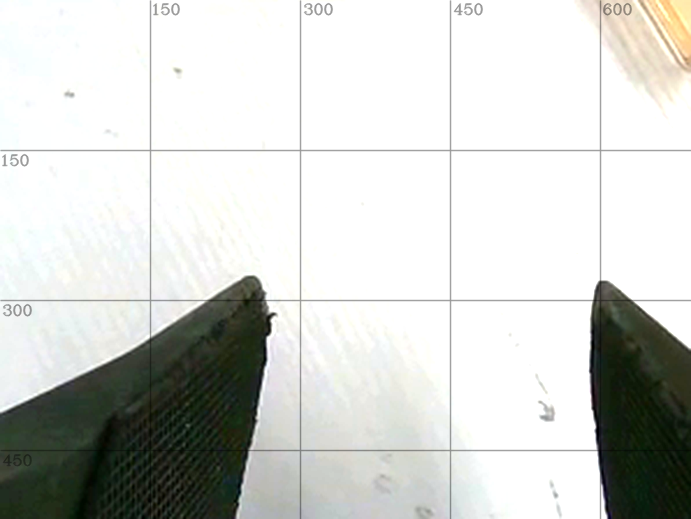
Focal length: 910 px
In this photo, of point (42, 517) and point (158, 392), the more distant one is point (158, 392).
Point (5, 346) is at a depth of 296 millimetres.
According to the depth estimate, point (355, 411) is 279 millimetres from the camera.
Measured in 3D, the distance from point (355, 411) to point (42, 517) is 208 millimetres.
